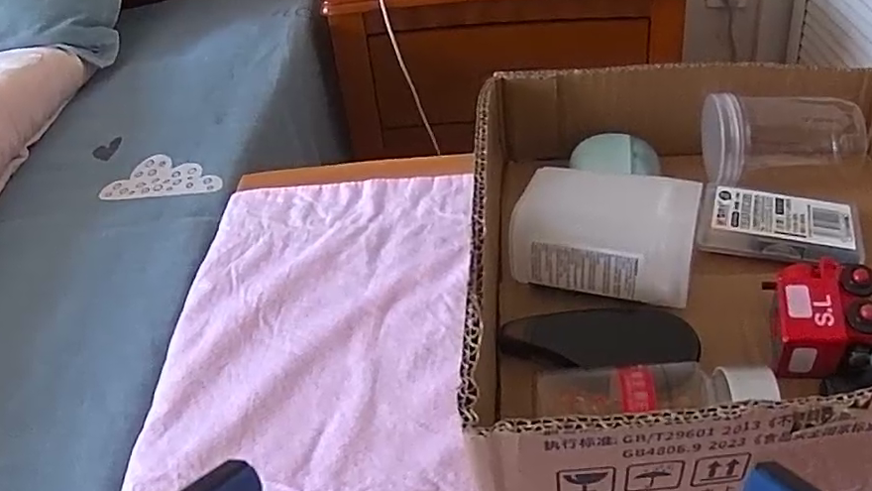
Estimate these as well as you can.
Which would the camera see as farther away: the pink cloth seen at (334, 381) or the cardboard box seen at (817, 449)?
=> the pink cloth
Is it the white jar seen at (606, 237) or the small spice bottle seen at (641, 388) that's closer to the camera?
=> the small spice bottle
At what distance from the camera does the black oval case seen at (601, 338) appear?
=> about 317 mm
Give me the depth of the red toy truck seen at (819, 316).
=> about 295 mm
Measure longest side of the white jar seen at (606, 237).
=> about 83 mm
